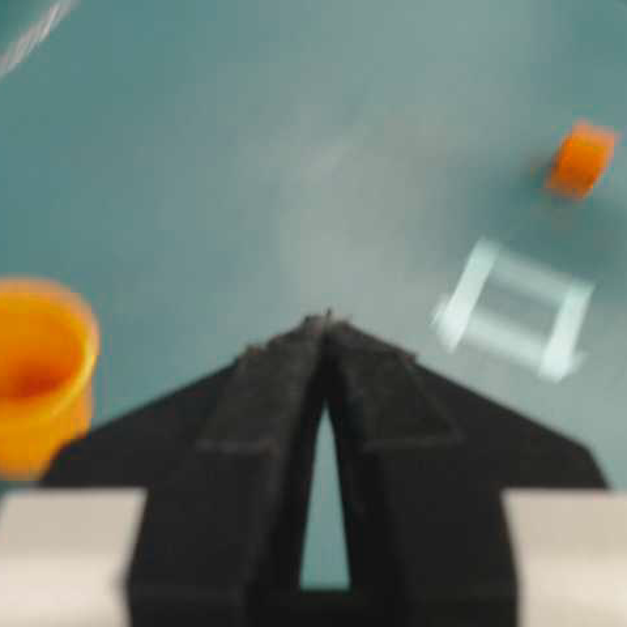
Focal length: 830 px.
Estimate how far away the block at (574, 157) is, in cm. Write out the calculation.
Actual size ≈ 2.9 cm
Edges: (558, 149), (603, 172)
Size in pixels = √((603 − 558)² + (172 − 149)²) = 51 px
Distance from the camera = focal length × actual size / size in pixels = 830 × 2.9 / 51 = 47.2 cm
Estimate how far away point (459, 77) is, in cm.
53.7
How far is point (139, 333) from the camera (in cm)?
39.3
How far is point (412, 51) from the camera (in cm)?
54.6
